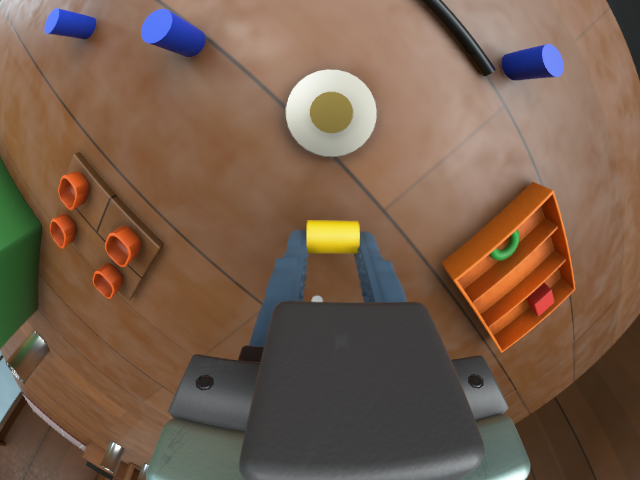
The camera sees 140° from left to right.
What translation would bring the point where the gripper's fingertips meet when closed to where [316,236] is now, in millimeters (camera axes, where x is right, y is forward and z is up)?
(-10, -20, 4)

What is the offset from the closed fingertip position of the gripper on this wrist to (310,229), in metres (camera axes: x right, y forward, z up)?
(-0.013, -0.019, 0.008)

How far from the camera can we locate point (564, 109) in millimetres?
148

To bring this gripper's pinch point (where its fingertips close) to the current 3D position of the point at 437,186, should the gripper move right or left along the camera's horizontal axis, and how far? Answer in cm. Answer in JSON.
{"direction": "right", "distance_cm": 8.4}

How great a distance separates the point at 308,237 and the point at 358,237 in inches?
1.12

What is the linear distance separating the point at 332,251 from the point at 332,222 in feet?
0.056

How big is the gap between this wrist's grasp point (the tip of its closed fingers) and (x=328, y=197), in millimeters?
43

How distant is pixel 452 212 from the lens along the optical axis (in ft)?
0.648

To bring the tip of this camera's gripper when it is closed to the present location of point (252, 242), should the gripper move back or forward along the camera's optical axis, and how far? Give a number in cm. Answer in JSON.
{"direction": "forward", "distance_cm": 4.4}

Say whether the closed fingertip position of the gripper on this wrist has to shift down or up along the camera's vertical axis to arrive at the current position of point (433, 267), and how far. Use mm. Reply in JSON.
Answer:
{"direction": "down", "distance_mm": 23}

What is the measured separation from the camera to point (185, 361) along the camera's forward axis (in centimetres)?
28.9

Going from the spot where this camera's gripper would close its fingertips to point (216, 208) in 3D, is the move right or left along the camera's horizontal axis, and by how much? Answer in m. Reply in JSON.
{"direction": "left", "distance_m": 0.091}

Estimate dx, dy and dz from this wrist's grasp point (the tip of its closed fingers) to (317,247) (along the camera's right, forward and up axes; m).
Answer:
(-0.009, -0.018, -0.003)

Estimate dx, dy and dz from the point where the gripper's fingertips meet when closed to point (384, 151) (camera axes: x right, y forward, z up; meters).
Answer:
(0.039, 0.011, 0.066)

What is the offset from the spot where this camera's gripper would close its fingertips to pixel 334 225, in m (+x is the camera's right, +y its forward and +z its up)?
(0.001, -0.018, 0.010)

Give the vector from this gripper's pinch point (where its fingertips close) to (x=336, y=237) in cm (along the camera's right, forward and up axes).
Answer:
(0.2, -2.0, 0.3)

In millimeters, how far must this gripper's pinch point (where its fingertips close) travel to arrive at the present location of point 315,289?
77

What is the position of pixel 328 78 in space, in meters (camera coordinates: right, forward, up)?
(0.006, 0.148, 0.105)

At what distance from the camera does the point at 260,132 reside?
0.175 meters
